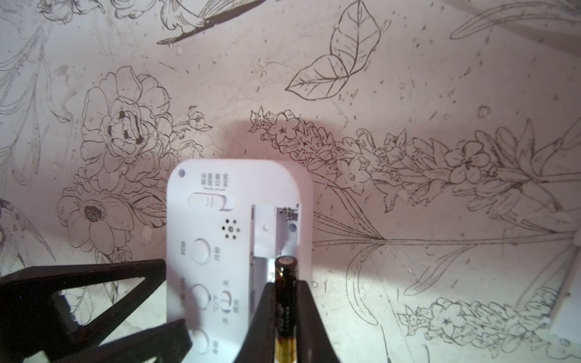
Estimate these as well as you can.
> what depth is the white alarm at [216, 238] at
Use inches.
4.1 in.
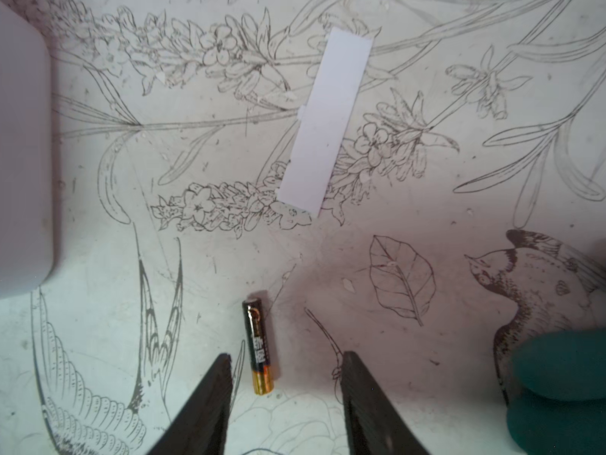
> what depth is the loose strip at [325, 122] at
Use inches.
5.5 in.
